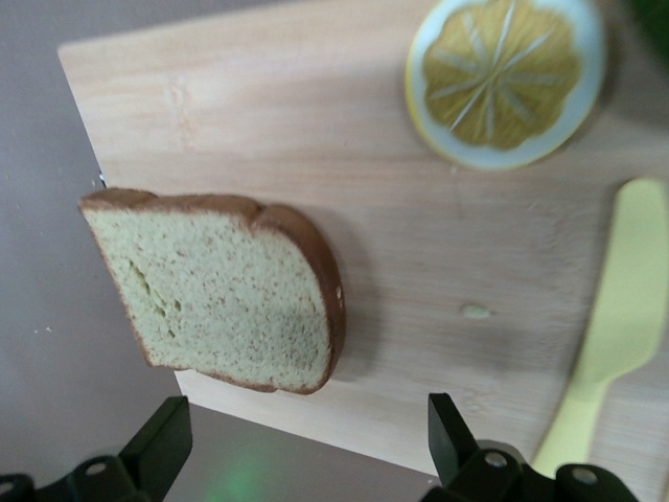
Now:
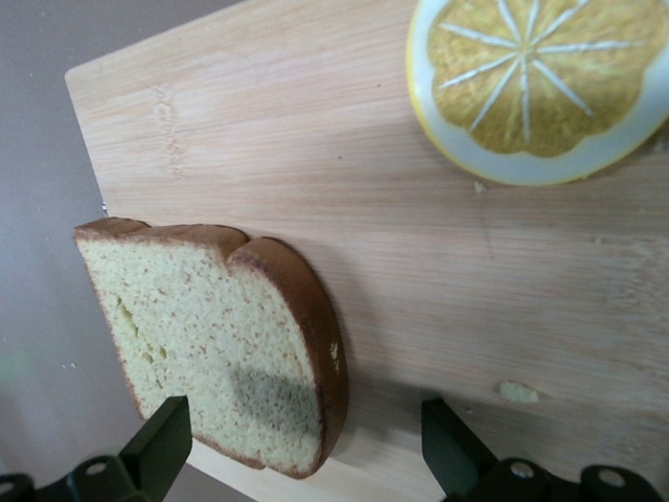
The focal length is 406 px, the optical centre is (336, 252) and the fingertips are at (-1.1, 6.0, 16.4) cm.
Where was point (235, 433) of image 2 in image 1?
[250, 366]
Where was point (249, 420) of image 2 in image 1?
[264, 354]
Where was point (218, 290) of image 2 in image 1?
[241, 250]
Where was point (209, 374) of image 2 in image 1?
[226, 320]
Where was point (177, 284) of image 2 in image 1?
[197, 247]
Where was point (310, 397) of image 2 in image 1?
[321, 329]
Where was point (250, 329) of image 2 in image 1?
[269, 280]
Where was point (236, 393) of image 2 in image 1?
[253, 333]
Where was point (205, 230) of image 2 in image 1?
[223, 200]
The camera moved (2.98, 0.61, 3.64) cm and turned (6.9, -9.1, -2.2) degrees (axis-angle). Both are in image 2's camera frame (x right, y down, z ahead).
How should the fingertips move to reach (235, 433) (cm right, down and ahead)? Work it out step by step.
In image 1: (250, 366)
Lens distortion: small
With the camera's turn undone = (250, 366) rotated by (-6.9, 9.1, 2.2) degrees = (308, 415)
Parallax in x = 308 − 235 = 73 px
Pixels from centre = 308 − 336 = -28 px
Depth = (focal length × move right − pixels from centre × move ahead) ÷ parallax = (406 × 2.98 − (-28) × 3.64) ÷ 73 = (1209.88 − (-101.92)) ÷ 73 = 1311.8 ÷ 73 = 18.0 cm
Right of the camera = (x − centre x) × depth ÷ focal length = (235 − 336) × 18.0 ÷ 406 = -4.5 cm
Down from the camera = (y − centre y) × depth ÷ focal length = (433 − 252) × 18.0 ÷ 406 = 8.0 cm
Offset = (right, down, depth) − fingertips = (-4.5, 8.0, 18.0) − (-1.1, 6.0, 16.4) = (-3.4, 2.0, 1.6) cm
If I closed now, would that point be between the fingertips? no
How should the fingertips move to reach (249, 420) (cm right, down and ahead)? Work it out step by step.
In image 1: (264, 354)
Lens distortion: small
With the camera's turn undone = (264, 354) rotated by (-6.9, 9.1, 2.2) degrees = (323, 404)
Parallax in x = 323 − 249 = 74 px
Pixels from centre = 323 − 336 = -13 px
Depth = (focal length × move right − pixels from centre × move ahead) ÷ parallax = (406 × 2.98 − (-13) × 3.64) ÷ 74 = (1209.88 − (-47.32)) ÷ 74 = 1257.2 ÷ 74 = 17.0 cm
Right of the camera = (x − centre x) × depth ÷ focal length = (249 − 336) × 17.0 ÷ 406 = -3.6 cm
Down from the camera = (y − centre y) × depth ÷ focal length = (420 − 252) × 17.0 ÷ 406 = 7.0 cm
Offset = (right, down, depth) − fingertips = (-3.6, 7.0, 17.0) − (-1.1, 6.0, 16.4) = (-2.5, 1.0, 0.6) cm
If I closed now, would that point be between the fingertips? maybe
